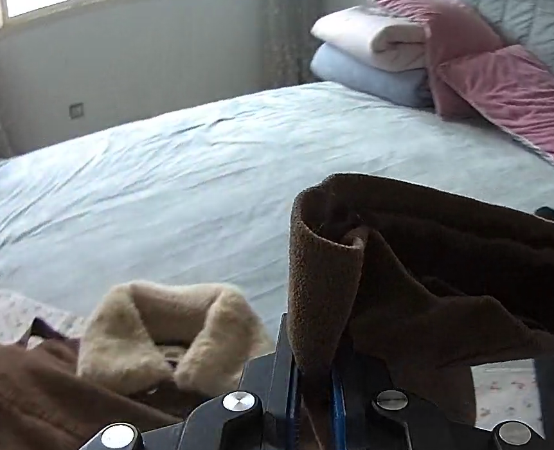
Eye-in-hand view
From the camera, how far is point [265, 153] in m? Answer in a sentence. The camera is 1.020 metres from point [265, 153].
need distance point [461, 67] to point [205, 247]
In m, please. Tell me briefly. Roughly 1.004 metres in a straight line.
Looking at this photo, would you say point [461, 67] is nearer to the camera than point [204, 99]? Yes.
Judging by depth only, is point [319, 255] nearer to the viewer than point [297, 51]? Yes.
Is the distance from the camera to point [378, 65] smaller than the distance from the camera to point [205, 247]? No.
What's the spatial distance between point [297, 51] and point [378, 65] in m? Tell me briefly. 1.193 metres or so.
What's the as-the-crow-flies distance from point [265, 153] to point [204, 99] in m? Tell me briefly. Around 1.470 metres.
